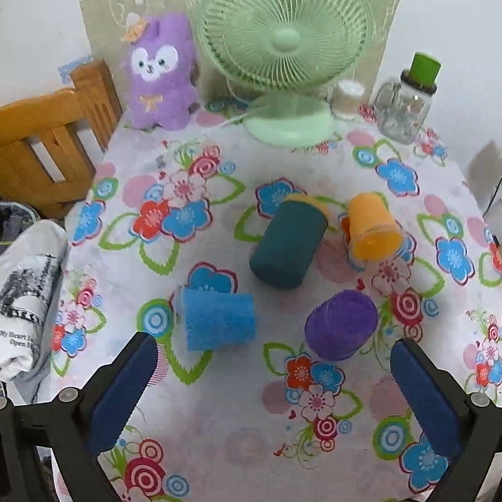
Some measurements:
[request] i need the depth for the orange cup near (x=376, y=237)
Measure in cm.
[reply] Somewhere near 34.5 cm.
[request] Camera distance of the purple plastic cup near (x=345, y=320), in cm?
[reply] It's about 25.2 cm away.
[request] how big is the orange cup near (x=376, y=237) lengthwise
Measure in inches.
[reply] 3.6 in or so.
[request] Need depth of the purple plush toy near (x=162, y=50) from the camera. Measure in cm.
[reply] Somewhere near 37.0 cm.
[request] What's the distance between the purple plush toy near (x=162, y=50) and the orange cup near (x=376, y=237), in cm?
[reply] 45.8 cm or so.
